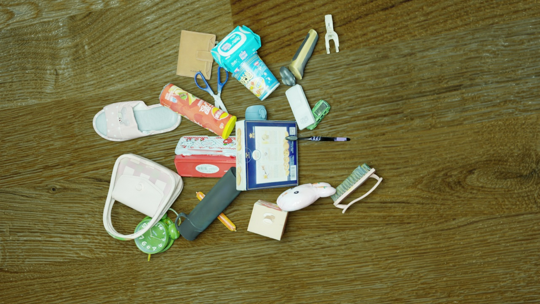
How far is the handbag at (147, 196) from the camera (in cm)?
109.3
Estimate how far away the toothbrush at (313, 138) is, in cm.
105.7
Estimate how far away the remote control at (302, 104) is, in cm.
106.9
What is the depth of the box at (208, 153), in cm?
111.8
